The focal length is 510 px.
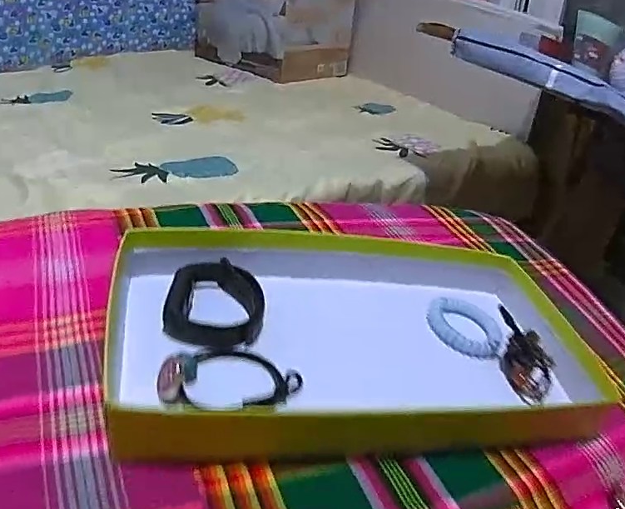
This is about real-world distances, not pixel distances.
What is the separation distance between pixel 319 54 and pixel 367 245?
1.268 metres

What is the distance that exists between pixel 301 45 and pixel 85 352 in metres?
1.329

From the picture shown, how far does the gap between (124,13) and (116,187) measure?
102.9 centimetres

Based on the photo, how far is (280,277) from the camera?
334 mm

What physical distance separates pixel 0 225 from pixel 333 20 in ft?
4.327

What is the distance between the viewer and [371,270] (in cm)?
35.1

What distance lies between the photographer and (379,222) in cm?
44.9

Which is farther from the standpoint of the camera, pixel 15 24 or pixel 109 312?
pixel 15 24

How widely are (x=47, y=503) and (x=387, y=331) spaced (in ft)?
0.704

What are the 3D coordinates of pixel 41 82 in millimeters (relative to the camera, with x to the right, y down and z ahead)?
(-632, -471, 1100)

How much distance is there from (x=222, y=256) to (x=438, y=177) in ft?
2.209

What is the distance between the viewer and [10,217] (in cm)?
50.2

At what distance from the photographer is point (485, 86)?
1.314 m

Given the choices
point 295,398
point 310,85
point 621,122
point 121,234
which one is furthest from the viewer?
point 310,85

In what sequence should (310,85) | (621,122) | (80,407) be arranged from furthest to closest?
(310,85) > (621,122) > (80,407)

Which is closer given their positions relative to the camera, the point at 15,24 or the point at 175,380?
the point at 175,380

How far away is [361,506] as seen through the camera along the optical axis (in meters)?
0.196

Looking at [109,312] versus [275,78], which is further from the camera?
[275,78]

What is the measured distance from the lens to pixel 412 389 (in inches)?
10.49

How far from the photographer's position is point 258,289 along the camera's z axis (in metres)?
0.292

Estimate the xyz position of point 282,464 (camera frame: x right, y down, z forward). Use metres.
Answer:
(-0.012, 0.090, 0.207)

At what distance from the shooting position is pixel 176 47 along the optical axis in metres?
1.529

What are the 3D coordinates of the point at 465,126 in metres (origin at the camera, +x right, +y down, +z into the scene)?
(0.400, -0.350, 1.277)
